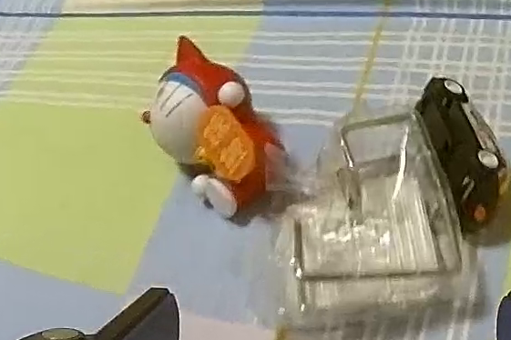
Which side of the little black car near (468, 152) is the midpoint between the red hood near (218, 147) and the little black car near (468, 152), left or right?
Left.
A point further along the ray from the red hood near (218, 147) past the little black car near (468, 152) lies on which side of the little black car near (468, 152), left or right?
Right.
